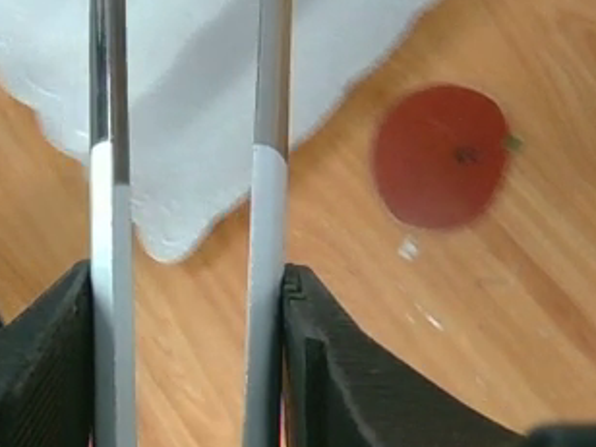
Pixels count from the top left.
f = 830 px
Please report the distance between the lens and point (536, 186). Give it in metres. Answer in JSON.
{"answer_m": 0.455}
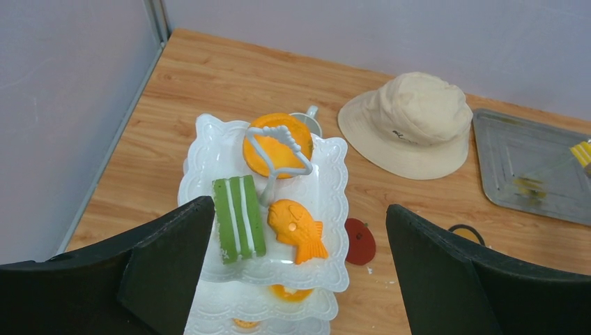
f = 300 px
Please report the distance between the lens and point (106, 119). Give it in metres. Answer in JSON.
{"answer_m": 0.553}
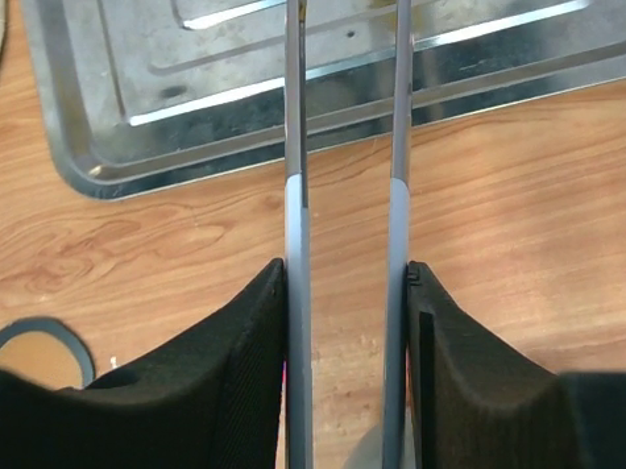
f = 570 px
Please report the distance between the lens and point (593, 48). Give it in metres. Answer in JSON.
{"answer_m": 0.263}
